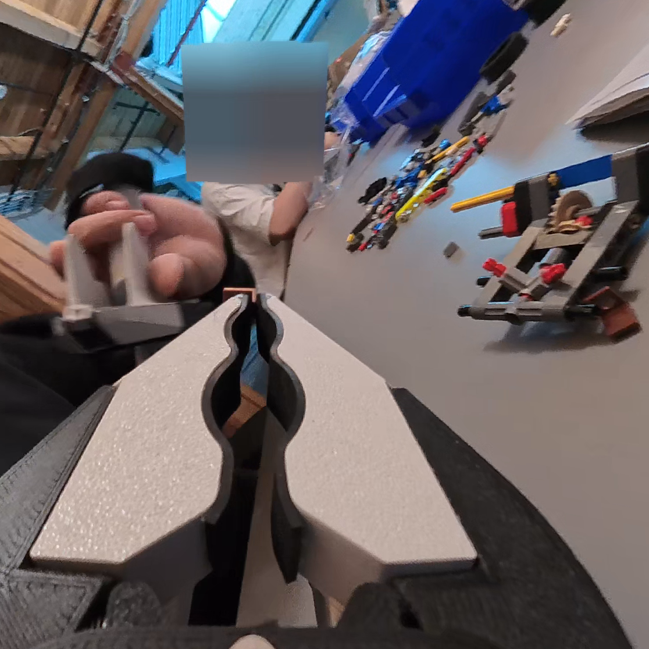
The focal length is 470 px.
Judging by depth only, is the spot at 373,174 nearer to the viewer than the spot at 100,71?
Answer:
yes
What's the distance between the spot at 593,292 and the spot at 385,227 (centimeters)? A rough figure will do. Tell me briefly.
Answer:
About 30 cm.
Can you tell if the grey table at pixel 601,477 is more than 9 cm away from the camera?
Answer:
yes
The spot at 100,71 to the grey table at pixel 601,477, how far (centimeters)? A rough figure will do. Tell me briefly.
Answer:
Somewhere around 592 cm.
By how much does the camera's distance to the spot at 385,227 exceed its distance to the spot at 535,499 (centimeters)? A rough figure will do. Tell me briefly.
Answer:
About 31 cm.
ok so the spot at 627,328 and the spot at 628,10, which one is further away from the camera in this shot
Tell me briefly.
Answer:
The spot at 628,10 is farther.
